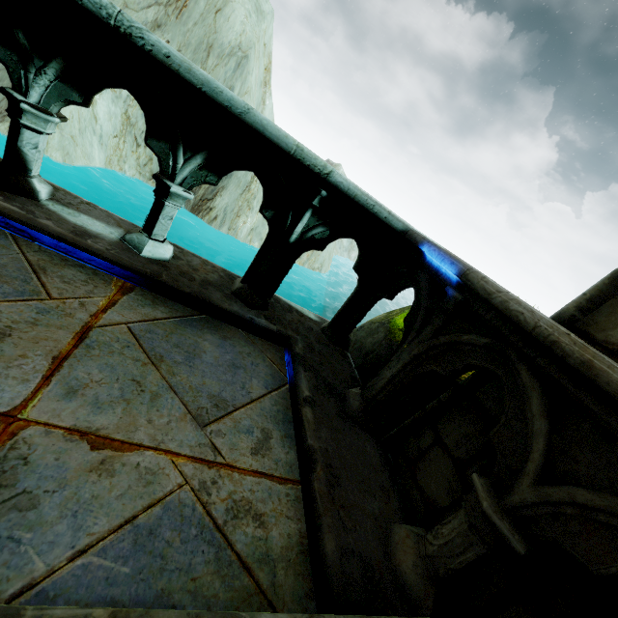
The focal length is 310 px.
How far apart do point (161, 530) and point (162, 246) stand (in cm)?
193

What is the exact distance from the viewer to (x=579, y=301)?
4.95 feet

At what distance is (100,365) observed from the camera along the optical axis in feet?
5.12

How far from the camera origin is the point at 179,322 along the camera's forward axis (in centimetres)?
217

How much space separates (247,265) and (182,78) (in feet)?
69.0

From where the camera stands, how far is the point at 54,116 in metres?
1.93

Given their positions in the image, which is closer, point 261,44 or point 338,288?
point 261,44

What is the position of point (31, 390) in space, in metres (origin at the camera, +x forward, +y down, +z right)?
(1.29, 0.34, -1.16)

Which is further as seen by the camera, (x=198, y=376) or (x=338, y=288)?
(x=338, y=288)

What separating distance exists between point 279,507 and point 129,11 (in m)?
26.1

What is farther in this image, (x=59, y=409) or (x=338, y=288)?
(x=338, y=288)

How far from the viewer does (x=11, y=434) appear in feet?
3.73

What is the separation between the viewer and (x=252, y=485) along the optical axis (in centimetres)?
152

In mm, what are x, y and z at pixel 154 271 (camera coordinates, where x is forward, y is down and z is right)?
(2252, -271, -1129)

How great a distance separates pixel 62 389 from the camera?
136cm

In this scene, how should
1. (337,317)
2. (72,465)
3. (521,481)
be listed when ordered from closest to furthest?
(72,465) < (521,481) < (337,317)

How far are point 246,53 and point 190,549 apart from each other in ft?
82.3

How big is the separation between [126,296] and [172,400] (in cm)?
86

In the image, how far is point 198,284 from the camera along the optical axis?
247cm

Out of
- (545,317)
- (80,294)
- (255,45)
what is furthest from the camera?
(255,45)

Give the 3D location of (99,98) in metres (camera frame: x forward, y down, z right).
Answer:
(16.86, -11.51, -11.41)

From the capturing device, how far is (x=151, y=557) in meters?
1.09

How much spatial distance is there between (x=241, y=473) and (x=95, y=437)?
0.67 metres
